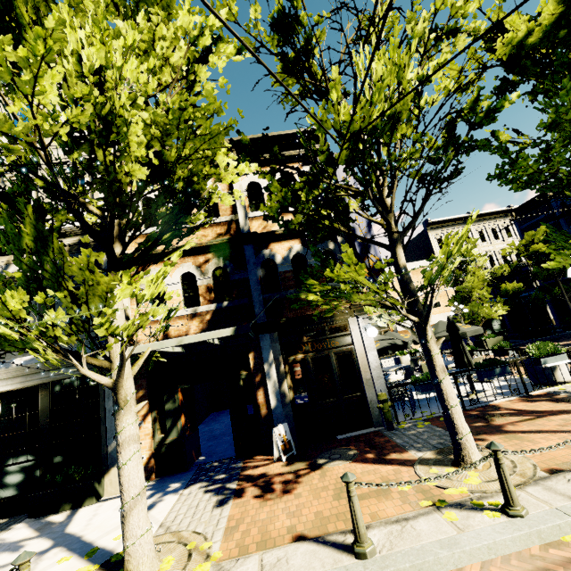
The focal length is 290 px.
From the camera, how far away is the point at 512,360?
852cm

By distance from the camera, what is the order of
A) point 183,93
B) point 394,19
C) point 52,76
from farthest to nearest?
point 394,19 > point 183,93 > point 52,76

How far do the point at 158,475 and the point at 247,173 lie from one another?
26.3ft

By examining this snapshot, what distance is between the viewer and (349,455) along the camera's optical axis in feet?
21.4

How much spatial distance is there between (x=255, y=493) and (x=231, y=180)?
6.21 m

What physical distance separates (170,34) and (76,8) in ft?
4.15

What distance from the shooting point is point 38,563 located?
4.67 m

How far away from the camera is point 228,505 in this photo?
17.5 ft

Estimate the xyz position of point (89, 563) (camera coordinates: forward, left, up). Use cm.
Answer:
(439, 301, -427)

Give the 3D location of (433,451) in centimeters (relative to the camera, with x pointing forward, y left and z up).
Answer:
(586, -303, -340)

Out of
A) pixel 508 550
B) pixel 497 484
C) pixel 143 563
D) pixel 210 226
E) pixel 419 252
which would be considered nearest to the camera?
pixel 508 550

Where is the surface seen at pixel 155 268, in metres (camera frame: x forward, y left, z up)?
(8.80, 4.00, 0.51)

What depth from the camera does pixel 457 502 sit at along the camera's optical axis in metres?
4.07

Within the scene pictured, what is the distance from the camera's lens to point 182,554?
4113mm

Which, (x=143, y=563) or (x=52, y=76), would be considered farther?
(x=143, y=563)

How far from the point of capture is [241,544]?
416cm

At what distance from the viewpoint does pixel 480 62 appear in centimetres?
778

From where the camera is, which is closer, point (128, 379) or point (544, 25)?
point (128, 379)

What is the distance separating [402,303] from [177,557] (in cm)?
556

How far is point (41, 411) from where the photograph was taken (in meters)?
7.45

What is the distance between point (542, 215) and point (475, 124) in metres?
28.9

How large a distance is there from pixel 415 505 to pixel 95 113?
6786 millimetres

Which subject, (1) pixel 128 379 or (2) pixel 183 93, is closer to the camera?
(1) pixel 128 379
